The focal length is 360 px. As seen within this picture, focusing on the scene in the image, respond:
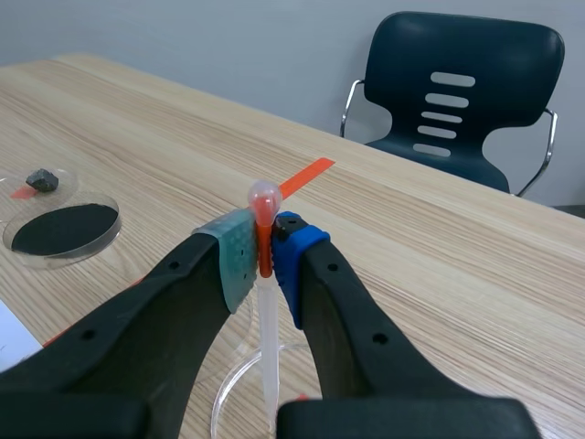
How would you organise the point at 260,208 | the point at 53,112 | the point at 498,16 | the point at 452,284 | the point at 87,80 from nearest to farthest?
the point at 260,208
the point at 452,284
the point at 53,112
the point at 87,80
the point at 498,16

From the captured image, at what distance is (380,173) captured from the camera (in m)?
0.409

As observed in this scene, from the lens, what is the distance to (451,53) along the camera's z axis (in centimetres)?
88.2

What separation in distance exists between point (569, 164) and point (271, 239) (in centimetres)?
155.1

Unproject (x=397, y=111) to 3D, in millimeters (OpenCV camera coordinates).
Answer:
(283, -304, 1020)

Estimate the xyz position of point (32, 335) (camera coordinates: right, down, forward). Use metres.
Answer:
(-0.174, 0.077, 0.231)

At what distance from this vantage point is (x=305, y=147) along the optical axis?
0.453 metres

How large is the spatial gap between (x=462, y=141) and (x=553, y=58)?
286 mm

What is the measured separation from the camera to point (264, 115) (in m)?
0.529

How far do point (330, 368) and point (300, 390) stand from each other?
0.150 m

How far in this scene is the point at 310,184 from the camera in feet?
1.267

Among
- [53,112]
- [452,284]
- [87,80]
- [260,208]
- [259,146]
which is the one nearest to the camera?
[260,208]

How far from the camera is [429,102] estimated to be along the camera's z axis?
970mm

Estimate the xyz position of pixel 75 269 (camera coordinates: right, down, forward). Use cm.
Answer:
(-17.5, 4.1, 27.8)

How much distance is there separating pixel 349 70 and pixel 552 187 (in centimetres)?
95.8

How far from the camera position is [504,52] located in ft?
2.729

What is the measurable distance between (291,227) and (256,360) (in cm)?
14.4

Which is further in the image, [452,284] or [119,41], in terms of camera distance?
[119,41]

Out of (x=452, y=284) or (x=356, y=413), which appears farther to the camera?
(x=452, y=284)

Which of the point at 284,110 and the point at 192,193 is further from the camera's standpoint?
the point at 284,110

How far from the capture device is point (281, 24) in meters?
0.959

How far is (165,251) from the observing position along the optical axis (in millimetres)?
298

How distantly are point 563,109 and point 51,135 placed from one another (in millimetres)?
1356
